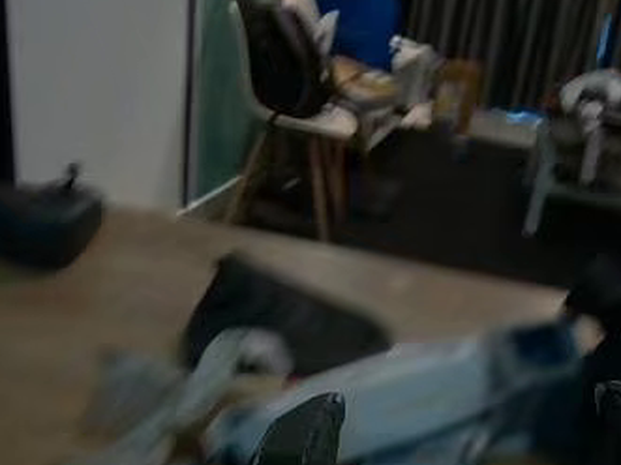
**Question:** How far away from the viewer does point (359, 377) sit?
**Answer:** about 13.1 inches

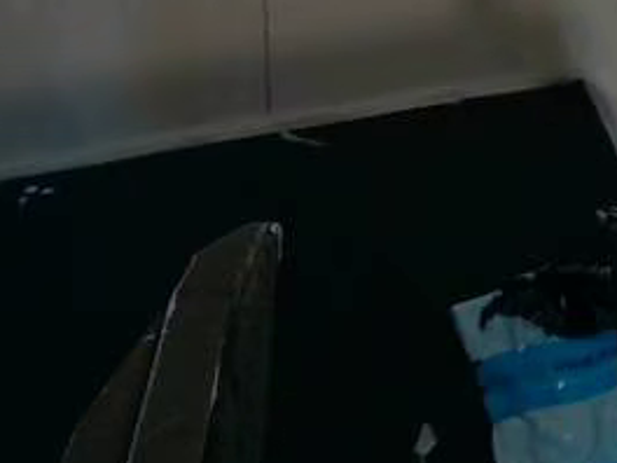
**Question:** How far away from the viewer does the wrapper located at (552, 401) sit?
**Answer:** about 31.5 inches

